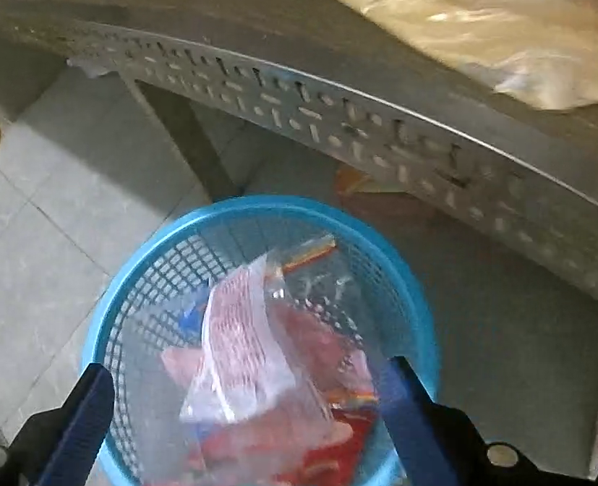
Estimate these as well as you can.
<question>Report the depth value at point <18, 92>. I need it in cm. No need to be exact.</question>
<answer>Approx. 80cm</answer>
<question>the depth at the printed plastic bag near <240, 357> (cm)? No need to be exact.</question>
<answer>Approx. 26cm</answer>
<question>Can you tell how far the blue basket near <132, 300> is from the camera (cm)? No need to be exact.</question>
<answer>Approx. 33cm</answer>
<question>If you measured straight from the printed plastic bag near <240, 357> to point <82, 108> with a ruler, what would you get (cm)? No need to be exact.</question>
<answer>Approx. 74cm</answer>
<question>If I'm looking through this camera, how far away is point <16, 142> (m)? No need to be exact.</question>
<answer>Approx. 0.79m</answer>
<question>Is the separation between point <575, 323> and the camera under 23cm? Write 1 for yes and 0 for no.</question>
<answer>0</answer>
